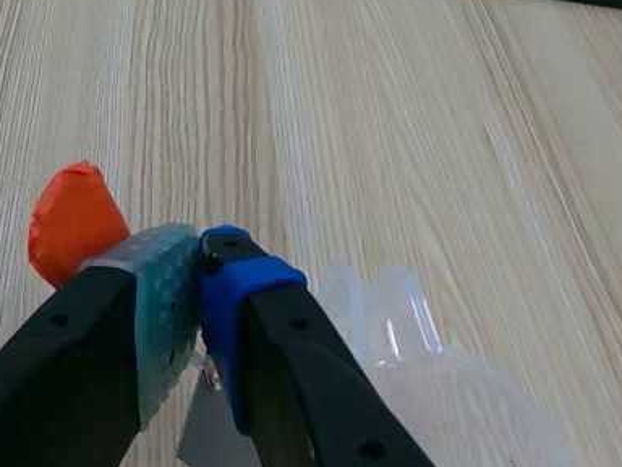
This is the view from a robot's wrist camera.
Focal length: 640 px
Checking: how far is the counter at [379, 94] from the point at [285, 315]? No need to be exact.
32 centimetres
Work out which of the point at [127, 295] and the counter at [379, 94] is closer to the camera.
the point at [127, 295]
If I'm looking through this camera, how far away is the point at [201, 28]? No need to be exact.
39 centimetres
how far away is the point at [166, 107] from the camera in this shot
No need to be exact.
35 centimetres
what depth is the point at [417, 130] at
No need to be exact.
39 centimetres
